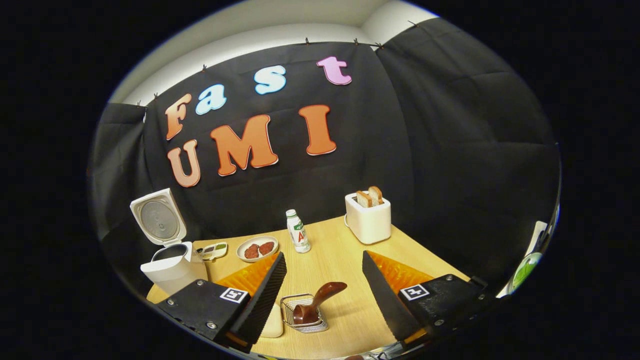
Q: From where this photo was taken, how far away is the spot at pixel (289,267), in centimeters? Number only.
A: 47.7
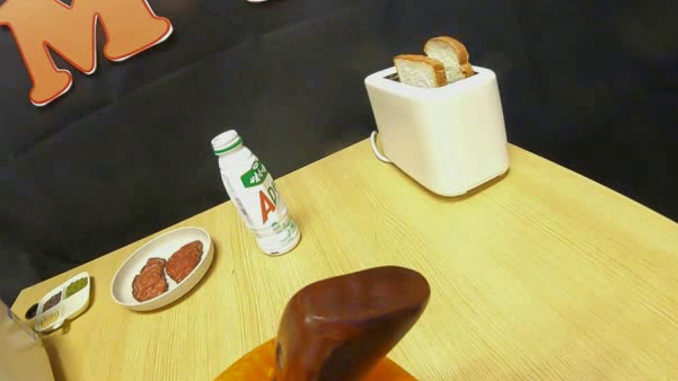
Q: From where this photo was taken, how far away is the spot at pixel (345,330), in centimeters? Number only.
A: 7.1
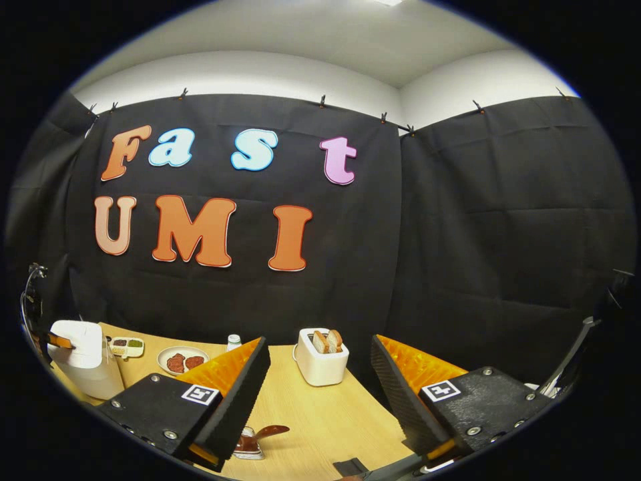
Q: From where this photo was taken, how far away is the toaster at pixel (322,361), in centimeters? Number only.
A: 50.9
